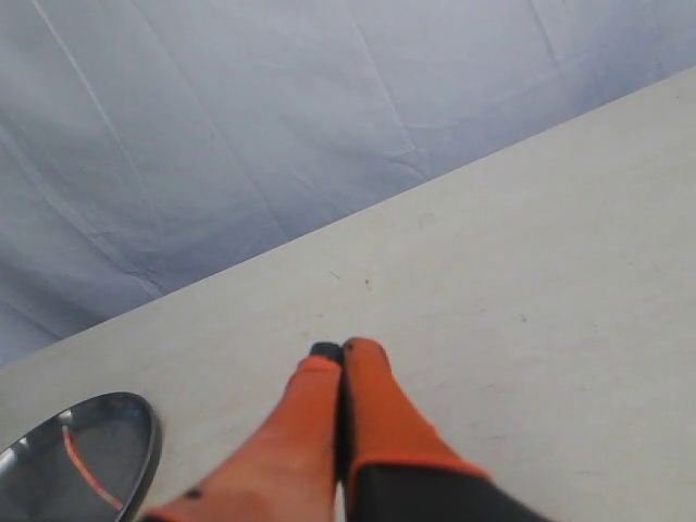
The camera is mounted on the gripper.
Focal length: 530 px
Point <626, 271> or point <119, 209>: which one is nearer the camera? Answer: Point <626, 271>.
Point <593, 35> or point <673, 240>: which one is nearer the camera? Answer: Point <673, 240>.
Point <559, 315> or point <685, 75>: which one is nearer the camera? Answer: Point <559, 315>.
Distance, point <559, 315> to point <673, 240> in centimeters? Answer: 10.5 centimeters.
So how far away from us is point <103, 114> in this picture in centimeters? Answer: 77.8 centimeters.
